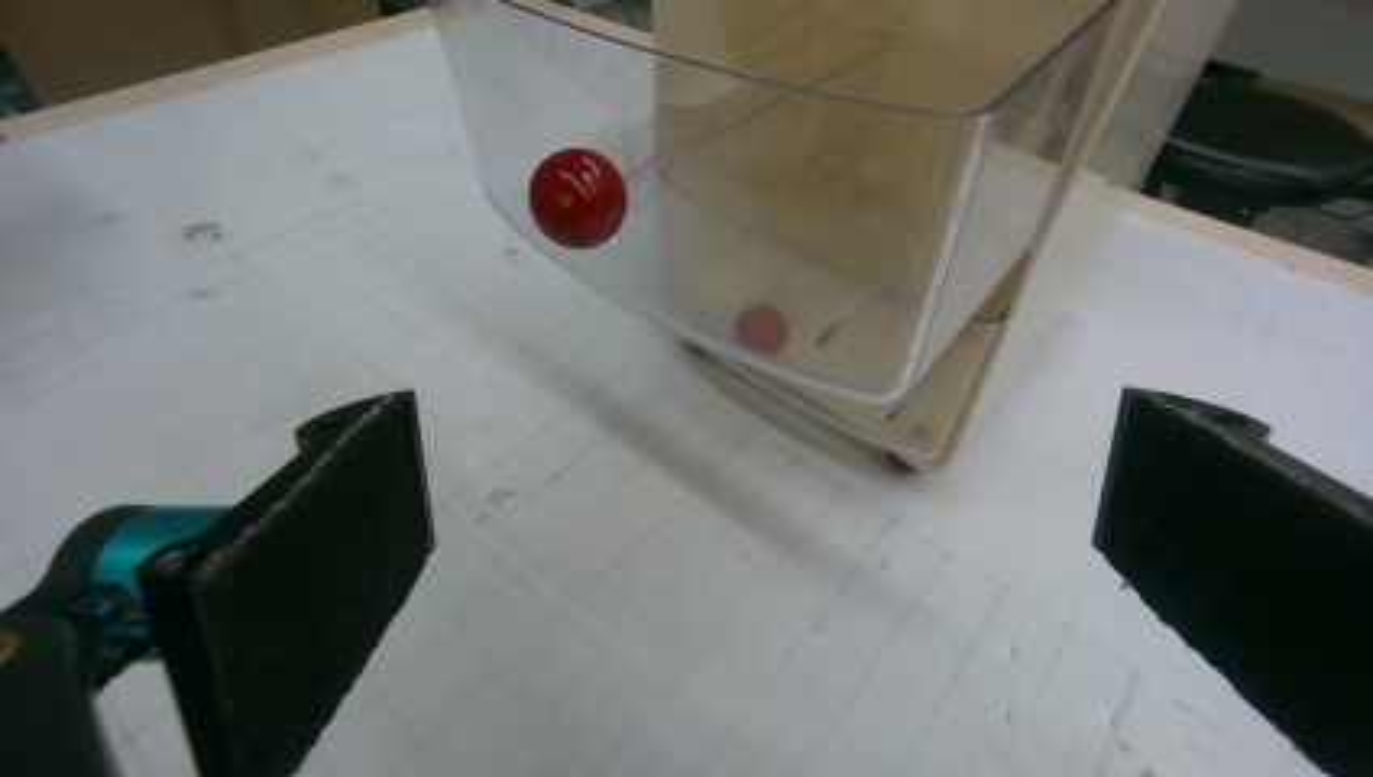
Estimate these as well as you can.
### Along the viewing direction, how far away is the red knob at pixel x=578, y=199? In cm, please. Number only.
11.9

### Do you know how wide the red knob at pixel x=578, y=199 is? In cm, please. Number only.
1.7

